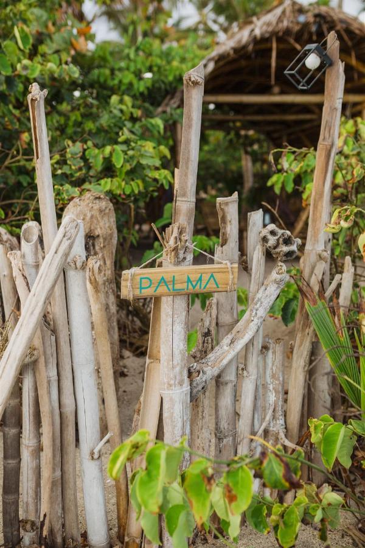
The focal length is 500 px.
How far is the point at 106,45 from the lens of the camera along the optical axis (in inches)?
168

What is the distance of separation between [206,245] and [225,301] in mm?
976

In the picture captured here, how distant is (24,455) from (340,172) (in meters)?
1.63

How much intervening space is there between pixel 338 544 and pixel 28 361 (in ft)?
4.09

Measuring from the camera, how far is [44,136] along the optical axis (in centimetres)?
147

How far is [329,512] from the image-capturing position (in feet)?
4.15

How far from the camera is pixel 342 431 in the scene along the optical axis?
1313 mm

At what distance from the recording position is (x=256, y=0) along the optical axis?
39.5ft

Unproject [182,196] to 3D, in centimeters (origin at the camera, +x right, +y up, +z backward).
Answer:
(0, 22, -146)

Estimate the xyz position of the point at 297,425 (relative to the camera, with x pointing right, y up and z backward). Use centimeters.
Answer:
(43, -57, -188)

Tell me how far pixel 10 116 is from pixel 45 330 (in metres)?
2.12

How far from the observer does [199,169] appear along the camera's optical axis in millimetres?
8609

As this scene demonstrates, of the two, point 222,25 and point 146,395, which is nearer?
point 146,395

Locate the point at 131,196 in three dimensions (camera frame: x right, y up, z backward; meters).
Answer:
(-0.33, 0.50, -3.18)

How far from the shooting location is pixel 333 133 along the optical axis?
1.83 metres

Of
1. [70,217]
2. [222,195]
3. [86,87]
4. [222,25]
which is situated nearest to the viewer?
[70,217]

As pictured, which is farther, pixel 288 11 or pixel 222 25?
pixel 222 25

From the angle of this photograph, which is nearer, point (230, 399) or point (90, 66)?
point (230, 399)

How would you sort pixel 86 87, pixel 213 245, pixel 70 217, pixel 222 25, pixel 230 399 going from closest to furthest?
pixel 70 217 → pixel 230 399 → pixel 213 245 → pixel 86 87 → pixel 222 25

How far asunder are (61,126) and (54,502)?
2799 millimetres

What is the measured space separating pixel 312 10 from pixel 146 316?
302 cm

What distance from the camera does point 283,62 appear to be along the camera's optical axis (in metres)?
5.41

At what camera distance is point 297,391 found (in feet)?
6.11
